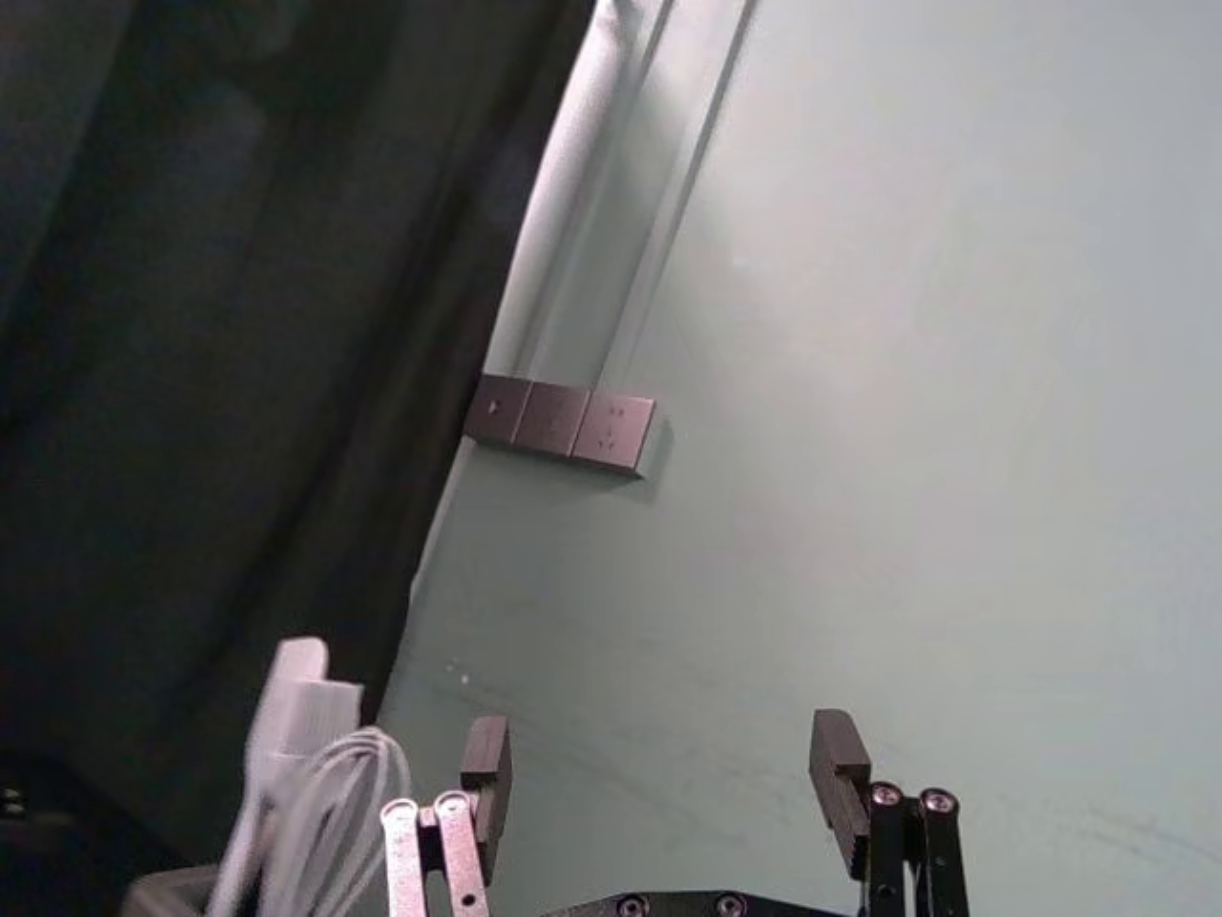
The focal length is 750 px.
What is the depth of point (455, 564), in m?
0.959
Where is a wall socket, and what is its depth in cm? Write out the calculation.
Location: (554, 419)
Endpoints: (555, 457), (570, 386)
Size in the image = sqrt((570 - 555)**2 + (457 - 386)**2) = 73 px
Real size ~ 8.8 cm
Distance from the camera = focal length * real size / size in the image = 750 * 8.8 / 73 = 90.4 cm
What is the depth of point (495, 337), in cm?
100.2
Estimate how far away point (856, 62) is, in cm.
91.9
